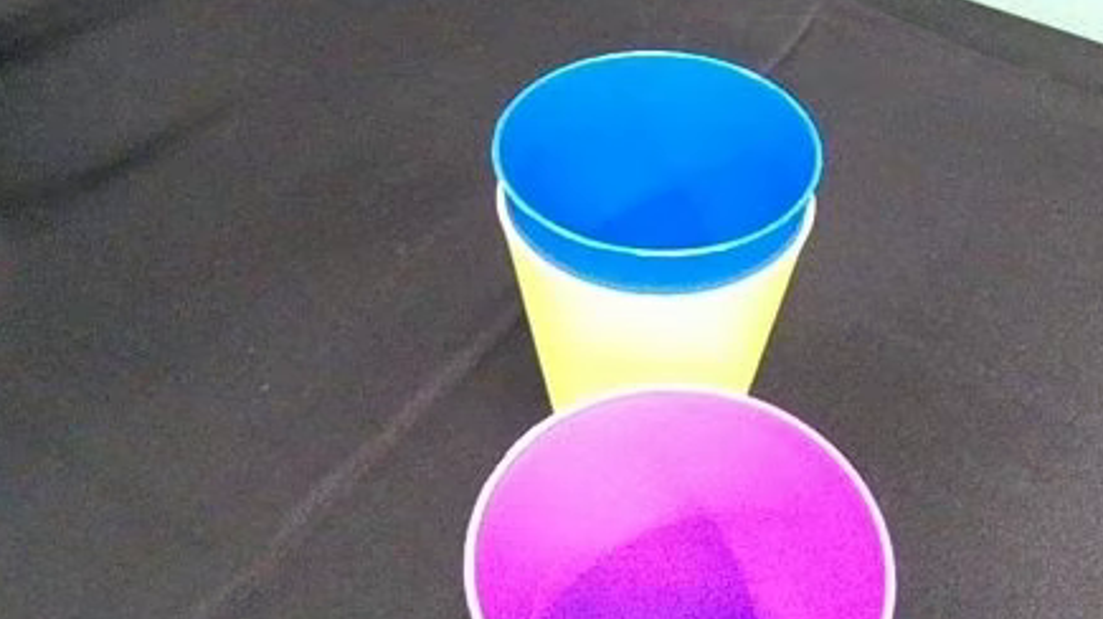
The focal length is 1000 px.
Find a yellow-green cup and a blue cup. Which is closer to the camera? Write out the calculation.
Yellow-green cup: at (645, 338), depth ~ 19.4 cm
Blue cup: at (655, 166), depth ~ 22.7 cm
Depths: 19.4 < 22.7
Closer to the camera: yellow-green cup
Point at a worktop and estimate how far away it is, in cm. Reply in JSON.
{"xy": [140, 397], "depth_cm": 27.2}
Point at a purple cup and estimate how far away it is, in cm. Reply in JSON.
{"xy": [675, 599], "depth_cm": 20.4}
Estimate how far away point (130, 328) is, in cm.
28.9
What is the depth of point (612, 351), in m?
0.200
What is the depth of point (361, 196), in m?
0.327
